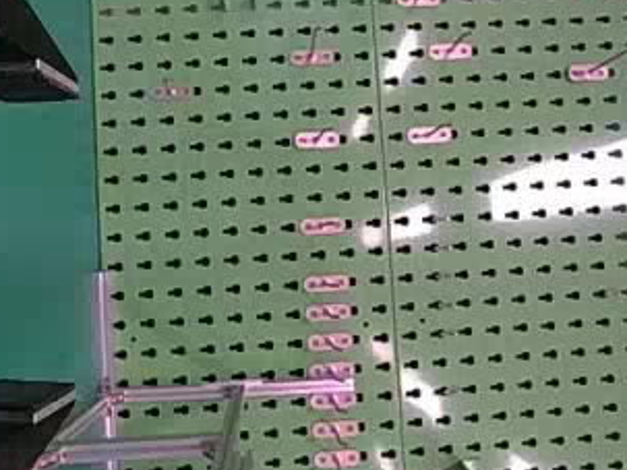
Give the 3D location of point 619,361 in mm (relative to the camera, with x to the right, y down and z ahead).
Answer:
(533, 221, 814)

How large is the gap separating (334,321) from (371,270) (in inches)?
4.26

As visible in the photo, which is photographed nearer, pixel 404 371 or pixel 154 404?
pixel 154 404

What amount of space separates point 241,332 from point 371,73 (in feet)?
1.631

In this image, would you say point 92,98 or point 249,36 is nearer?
point 92,98

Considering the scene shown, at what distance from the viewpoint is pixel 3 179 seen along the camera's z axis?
1.505ft

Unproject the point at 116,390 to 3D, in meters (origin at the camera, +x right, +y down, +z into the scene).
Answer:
(-0.316, 0.250, 0.691)

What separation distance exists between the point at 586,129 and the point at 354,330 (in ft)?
1.811

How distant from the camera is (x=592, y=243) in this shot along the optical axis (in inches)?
32.26

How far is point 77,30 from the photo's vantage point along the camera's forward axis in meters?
0.677

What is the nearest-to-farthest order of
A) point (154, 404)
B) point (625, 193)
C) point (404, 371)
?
point (154, 404), point (404, 371), point (625, 193)

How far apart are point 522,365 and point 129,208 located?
2.373 ft

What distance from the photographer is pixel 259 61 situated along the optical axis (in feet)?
2.508

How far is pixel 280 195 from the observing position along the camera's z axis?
75.7cm

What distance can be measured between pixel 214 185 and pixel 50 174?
25.6cm

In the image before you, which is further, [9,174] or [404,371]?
[404,371]

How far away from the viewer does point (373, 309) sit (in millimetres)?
773

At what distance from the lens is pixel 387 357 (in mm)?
766

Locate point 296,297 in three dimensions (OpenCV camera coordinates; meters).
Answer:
(-0.029, 0.105, 0.753)

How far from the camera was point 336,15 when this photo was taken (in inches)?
30.90

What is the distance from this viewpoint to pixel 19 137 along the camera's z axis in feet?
1.626

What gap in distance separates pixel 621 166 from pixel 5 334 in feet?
3.217

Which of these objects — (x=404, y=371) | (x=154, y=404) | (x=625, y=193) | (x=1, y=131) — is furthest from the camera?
(x=625, y=193)
